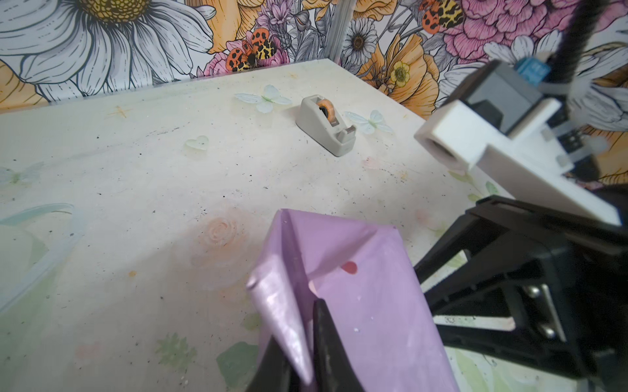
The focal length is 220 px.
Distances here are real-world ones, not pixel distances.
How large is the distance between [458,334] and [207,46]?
1.942 feet

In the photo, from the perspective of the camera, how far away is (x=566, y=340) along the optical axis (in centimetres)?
10.5

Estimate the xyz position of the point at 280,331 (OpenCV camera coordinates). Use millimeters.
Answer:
(-8, 41, 68)

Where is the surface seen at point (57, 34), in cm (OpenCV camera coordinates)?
(-36.5, -21.2, 32.2)

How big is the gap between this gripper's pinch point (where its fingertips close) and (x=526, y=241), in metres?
0.114

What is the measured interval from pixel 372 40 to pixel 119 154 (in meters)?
0.691

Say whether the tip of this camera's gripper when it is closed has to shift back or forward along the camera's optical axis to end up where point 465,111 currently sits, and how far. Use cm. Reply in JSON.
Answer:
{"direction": "forward", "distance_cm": 1.9}

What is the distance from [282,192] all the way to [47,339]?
0.823 feet

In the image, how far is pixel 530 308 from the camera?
11.7cm

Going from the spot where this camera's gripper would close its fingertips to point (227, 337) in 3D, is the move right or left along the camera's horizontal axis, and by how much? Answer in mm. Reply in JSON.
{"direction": "left", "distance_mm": 71}

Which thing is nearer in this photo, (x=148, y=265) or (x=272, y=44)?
(x=148, y=265)

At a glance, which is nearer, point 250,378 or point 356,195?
point 250,378

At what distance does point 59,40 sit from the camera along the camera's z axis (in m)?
0.327

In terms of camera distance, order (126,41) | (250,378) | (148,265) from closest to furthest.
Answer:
(250,378)
(148,265)
(126,41)

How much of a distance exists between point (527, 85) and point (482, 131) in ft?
0.090

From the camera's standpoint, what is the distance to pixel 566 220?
0.364 feet

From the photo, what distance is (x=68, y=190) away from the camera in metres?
0.257

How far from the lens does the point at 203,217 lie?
0.892 feet

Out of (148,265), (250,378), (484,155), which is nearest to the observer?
(484,155)

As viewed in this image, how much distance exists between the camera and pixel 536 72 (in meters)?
0.115

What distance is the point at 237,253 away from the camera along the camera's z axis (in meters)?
0.254

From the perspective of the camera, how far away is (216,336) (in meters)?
0.201

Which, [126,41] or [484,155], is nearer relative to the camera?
[484,155]

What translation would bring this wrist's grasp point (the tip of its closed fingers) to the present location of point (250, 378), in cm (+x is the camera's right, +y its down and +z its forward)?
(-4.7, 10.0, 9.4)

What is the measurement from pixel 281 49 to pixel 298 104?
23.6 cm

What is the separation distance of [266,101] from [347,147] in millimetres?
204

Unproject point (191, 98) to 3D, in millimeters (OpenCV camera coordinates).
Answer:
(-219, -161, 421)
